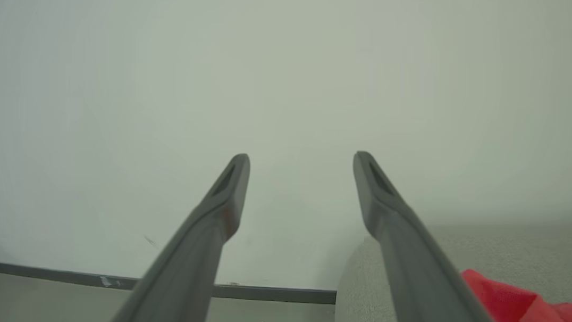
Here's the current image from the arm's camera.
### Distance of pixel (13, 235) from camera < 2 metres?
Yes

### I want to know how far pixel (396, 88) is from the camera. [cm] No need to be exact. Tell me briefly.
Relative to the camera, pixel (396, 88) sits at a depth of 40 centimetres.

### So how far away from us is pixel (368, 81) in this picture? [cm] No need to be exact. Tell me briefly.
Pixel (368, 81) is at a depth of 41 centimetres.

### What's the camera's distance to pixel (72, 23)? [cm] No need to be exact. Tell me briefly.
Seen from the camera, pixel (72, 23) lies at a depth of 43 centimetres.

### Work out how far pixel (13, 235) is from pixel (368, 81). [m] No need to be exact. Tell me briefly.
In the real scene, pixel (13, 235) and pixel (368, 81) are separated by 1.03 metres, point to point.

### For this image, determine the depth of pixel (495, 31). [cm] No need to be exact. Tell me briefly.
Measured from the camera, pixel (495, 31) is 35 centimetres away.

